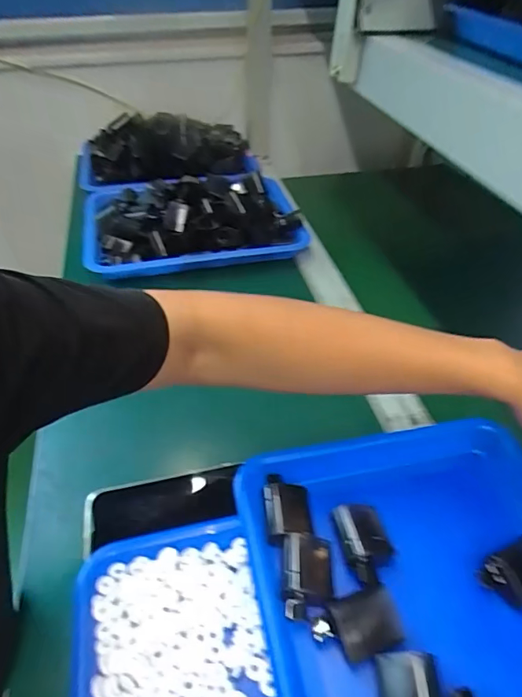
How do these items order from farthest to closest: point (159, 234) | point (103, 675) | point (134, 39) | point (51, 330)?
point (134, 39) > point (159, 234) > point (103, 675) > point (51, 330)

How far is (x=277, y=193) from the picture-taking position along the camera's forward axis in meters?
0.870

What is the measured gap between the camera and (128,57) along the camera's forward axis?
3.018 feet

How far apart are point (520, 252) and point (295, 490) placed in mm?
679

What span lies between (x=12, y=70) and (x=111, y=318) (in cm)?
82.0

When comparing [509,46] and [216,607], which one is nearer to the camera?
[216,607]

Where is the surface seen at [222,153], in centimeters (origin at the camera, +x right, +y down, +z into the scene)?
(-7.4, -37.8, 92.6)

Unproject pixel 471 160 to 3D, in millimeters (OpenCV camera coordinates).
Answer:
(205, -183, 467)

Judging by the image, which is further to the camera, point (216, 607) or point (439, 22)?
point (439, 22)

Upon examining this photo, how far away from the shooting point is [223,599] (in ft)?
1.183

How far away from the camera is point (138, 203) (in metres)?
0.785

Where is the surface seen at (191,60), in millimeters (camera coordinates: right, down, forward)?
(-136, -560, 934)

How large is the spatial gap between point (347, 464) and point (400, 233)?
0.608m

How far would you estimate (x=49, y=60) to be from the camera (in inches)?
35.90

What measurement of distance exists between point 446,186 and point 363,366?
2.245 ft

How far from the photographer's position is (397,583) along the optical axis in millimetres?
350

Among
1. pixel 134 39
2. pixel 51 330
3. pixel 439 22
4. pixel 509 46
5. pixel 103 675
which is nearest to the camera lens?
pixel 51 330

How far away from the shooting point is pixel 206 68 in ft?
3.104

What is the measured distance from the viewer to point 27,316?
0.892ft

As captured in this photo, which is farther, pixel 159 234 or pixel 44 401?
pixel 159 234

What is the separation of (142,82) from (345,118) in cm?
45.2

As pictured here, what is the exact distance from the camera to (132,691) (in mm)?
319

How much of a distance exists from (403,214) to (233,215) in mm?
346
